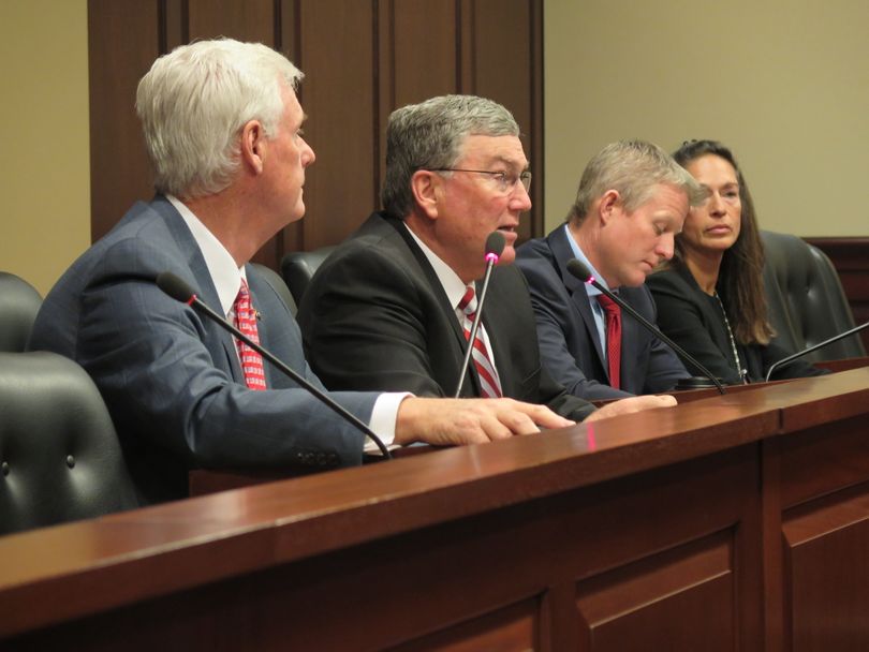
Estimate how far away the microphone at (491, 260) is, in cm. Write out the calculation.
Opposite edges: (493, 231), (460, 396)
Physical size parallel to the image plane: about 34.0 cm
Size in pixels = sqrt((493 - 460)^2 + (396 - 231)^2) = 168 px
Focal length: about 2450 px
Depth = focal length * physical size / size in pixels = 2450 * 34.0 / 168 = 495.8 cm
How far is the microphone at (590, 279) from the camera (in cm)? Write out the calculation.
Opposite edges: (568, 261), (724, 391)
Physical size parallel to the image plane: about 42.5 cm
Size in pixels = sqrt((724 - 568)^2 + (391 - 261)^2) = 203 px
Depth = focal length * physical size / size in pixels = 2450 * 42.5 / 203 = 512.9 cm
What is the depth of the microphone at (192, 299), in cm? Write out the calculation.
Opposite edges: (159, 275), (386, 446)
Physical size parallel to the image plane: about 39.3 cm
Size in pixels = sqrt((386 - 159)^2 + (446 - 275)^2) = 284 px
Depth = focal length * physical size / size in pixels = 2450 * 39.3 / 284 = 339.0 cm
